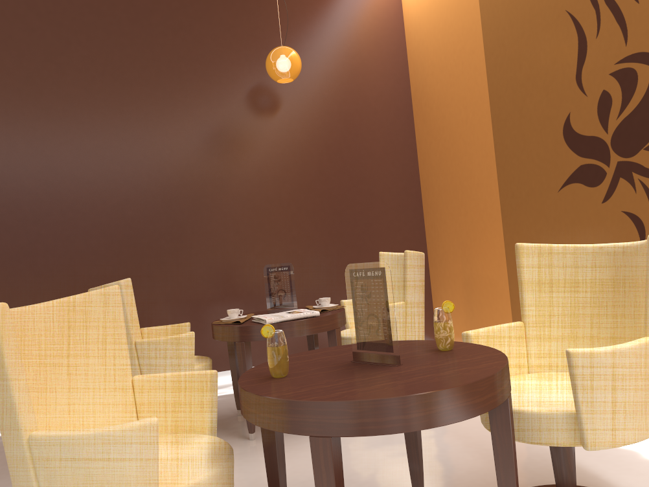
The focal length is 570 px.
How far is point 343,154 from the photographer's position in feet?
17.7

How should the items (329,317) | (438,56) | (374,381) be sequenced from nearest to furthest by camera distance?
(374,381) < (329,317) < (438,56)

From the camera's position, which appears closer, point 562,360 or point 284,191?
point 562,360

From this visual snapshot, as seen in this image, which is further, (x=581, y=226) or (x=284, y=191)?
(x=284, y=191)

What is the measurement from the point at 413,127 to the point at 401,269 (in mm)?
1788

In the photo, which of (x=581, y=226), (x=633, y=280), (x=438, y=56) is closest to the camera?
(x=633, y=280)

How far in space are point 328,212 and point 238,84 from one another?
1.43 meters

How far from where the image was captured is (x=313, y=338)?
4073mm

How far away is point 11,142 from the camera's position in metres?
4.54

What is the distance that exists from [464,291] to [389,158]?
59.3 inches

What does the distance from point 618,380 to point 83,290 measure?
4.10m

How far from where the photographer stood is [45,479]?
57.7 inches

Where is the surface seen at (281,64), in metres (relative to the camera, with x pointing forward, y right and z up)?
(4.61, -0.35, 1.44)

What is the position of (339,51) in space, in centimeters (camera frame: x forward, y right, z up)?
(544, 14, 182)

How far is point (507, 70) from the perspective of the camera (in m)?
3.79

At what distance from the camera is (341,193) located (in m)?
5.39

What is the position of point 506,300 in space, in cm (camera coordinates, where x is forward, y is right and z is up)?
(410, 130, -41)

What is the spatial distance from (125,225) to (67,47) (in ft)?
5.06

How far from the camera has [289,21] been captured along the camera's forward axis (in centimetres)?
534

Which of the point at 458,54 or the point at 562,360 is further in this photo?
the point at 458,54

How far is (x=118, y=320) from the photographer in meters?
2.11

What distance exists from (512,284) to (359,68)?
8.64 ft

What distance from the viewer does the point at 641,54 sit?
263 centimetres
